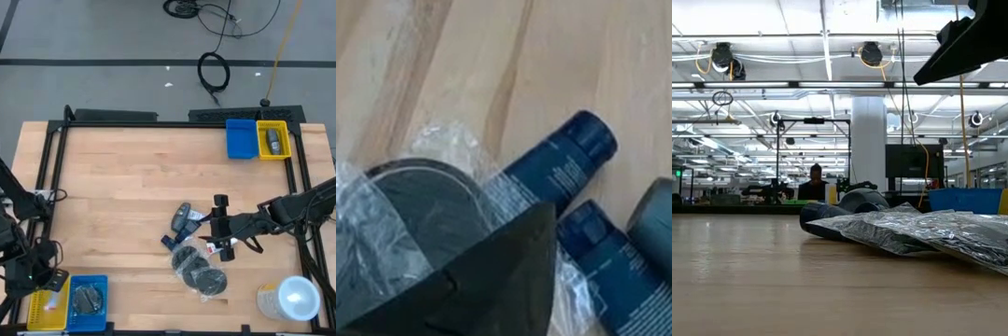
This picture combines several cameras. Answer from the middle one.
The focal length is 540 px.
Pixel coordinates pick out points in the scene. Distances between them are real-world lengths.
For the log: distance between the spot at 567,2 and the spot at 408,12?
Answer: Just about 96 mm.
So how far is the spot at 664,118 from the spot at 579,296?
Answer: Around 122 mm, point to point.
distance from camera to the spot at 579,296?
Answer: It's about 232 mm away.
